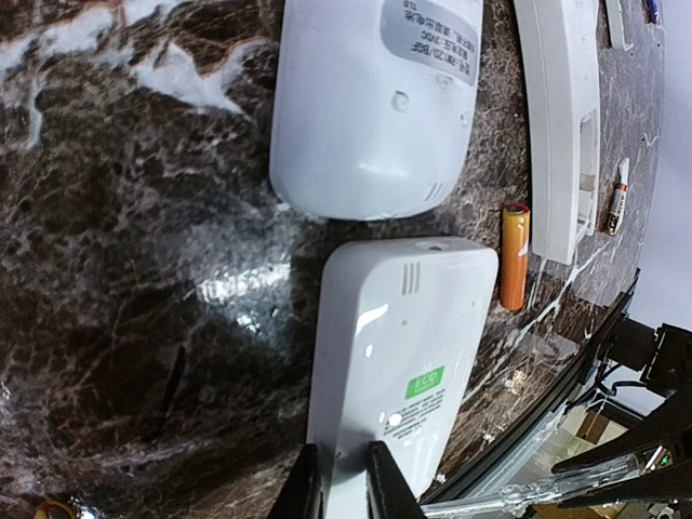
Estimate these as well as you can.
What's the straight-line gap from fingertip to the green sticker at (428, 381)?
0.031 meters
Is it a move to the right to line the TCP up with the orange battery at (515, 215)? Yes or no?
yes
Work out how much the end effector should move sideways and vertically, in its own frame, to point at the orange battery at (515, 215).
right 0.060 meters, up 0.053 meters
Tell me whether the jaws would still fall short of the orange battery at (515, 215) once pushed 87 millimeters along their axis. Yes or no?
no
